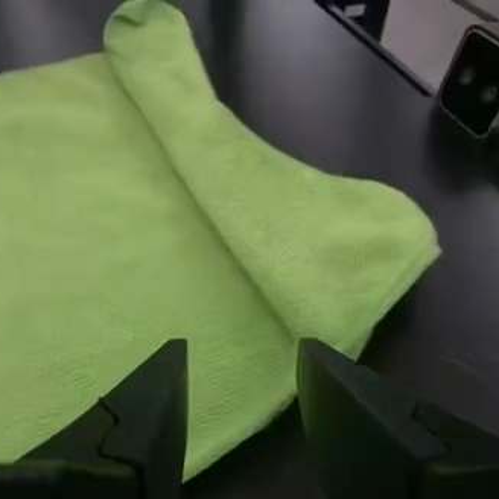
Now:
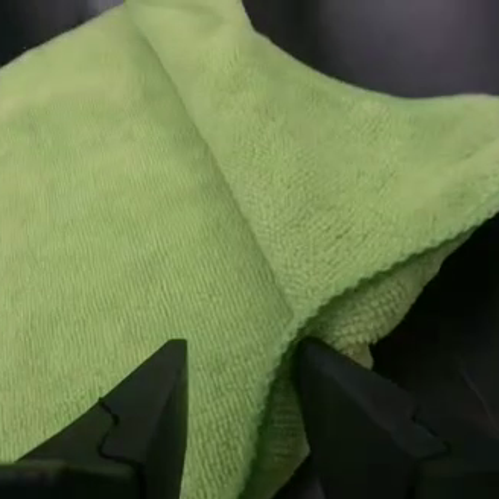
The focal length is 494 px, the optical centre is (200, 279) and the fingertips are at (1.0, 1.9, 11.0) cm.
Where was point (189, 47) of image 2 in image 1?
[172, 106]
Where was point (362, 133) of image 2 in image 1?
[305, 194]
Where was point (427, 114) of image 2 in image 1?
[346, 189]
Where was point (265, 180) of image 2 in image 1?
[237, 213]
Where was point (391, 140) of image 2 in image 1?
[326, 203]
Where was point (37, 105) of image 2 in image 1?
[20, 121]
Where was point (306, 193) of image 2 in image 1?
[270, 229]
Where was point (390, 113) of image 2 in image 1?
[320, 183]
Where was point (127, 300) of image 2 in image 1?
[110, 291]
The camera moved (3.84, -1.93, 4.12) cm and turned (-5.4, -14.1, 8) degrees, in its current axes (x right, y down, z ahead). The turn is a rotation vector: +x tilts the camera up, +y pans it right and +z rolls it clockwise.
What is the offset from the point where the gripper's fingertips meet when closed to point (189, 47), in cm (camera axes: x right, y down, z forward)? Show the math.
Same point in image 1: (172, 106)
Lens distortion: small
Without the rotation = (172, 106) rotated by (5.4, 14.1, -8) degrees = (267, 47)
Shift in x = 267 - 189 = 78 px
Pixels from centre = 267 - 200 = 67 px
Depth = (focal length × move right - pixels from centre × move ahead) / shift = (494 × 3.84 - 67 × 4.12) / 78 = (1896.96 - 276.04) / 78 = 1620.92 / 78 = 20.8 cm
Right of the camera = (x - centre x) × depth / focal length = (189 - 200) × 20.8 / 494 = -0.5 cm
Down from the camera = (y - centre y) × depth / focal length = (47 - 279) × 20.8 / 494 = -9.8 cm
From the fingertips = (right, down, depth) - fingertips = (-0.5, -9.8, 20.8) - (1.0, 1.9, 11.0) = (-1.5, -11.7, 9.8) cm
Between the fingers? no
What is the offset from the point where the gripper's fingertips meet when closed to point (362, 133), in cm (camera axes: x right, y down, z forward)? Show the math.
Same point in image 1: (305, 194)
Lens distortion: small
Without the rotation = (305, 194) rotated by (5.4, 14.1, -8) degrees = (428, 111)
Shift in x = 428 - 362 = 66 px
Pixels from centre = 428 - 200 = 228 px
Depth = (focal length × move right - pixels from centre × move ahead) / shift = (494 × 3.84 - 228 × 4.12) / 66 = (1896.96 - 939.36) / 66 = 957.6 / 66 = 14.5 cm
Right of the camera = (x - centre x) × depth / focal length = (362 - 200) × 14.5 / 494 = 4.8 cm
Down from the camera = (y - centre y) × depth / focal length = (133 - 279) × 14.5 / 494 = -4.3 cm
From the fingertips = (right, down, depth) - fingertips = (4.8, -4.3, 14.5) - (1.0, 1.9, 11.0) = (3.8, -6.2, 3.5) cm
Between the fingers? no
